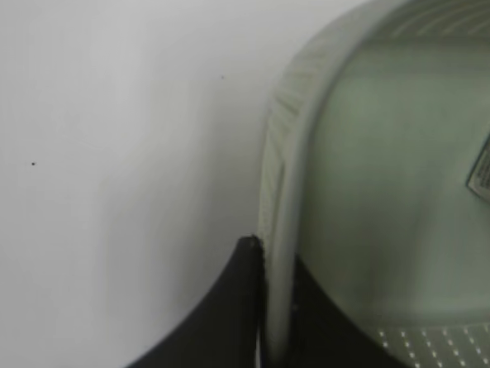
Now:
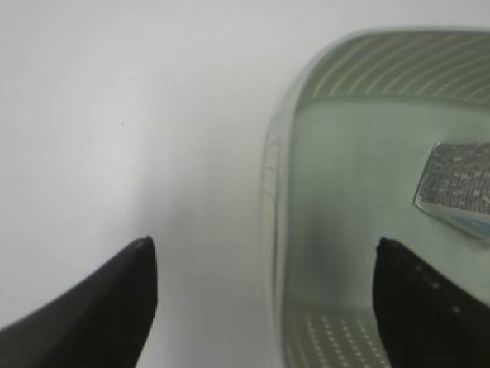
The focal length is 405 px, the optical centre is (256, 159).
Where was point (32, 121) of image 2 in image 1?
out of view
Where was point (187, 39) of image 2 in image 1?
out of view
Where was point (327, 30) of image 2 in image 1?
out of view
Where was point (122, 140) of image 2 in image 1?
out of view
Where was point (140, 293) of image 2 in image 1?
on the gripper
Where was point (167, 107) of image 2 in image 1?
out of view
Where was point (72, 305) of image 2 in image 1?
on the gripper
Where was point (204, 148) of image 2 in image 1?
out of view
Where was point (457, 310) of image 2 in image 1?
on the gripper
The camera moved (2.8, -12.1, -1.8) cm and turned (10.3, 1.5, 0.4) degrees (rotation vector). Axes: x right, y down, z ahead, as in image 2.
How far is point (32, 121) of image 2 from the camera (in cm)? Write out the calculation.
Match in image 1: out of view, so can't triangulate
Depth by eye ~ 20.2 cm
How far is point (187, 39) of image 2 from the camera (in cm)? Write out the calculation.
Match in image 1: out of view, so can't triangulate
Depth by eye ~ 21.4 cm
